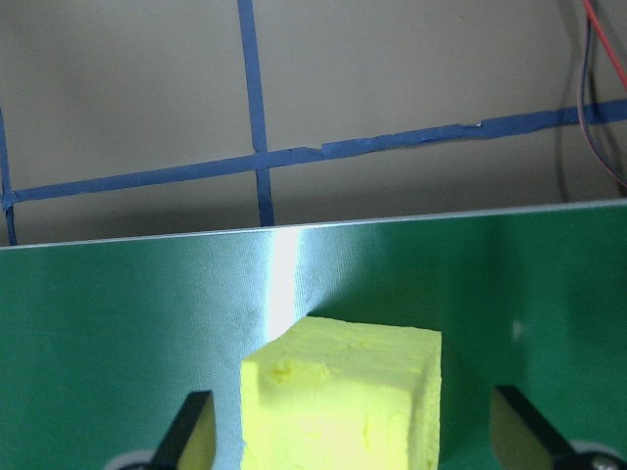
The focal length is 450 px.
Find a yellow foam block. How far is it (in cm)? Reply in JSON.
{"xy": [340, 396], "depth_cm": 14.2}
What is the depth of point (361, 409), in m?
0.14
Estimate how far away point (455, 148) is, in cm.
24.4
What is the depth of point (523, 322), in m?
0.17
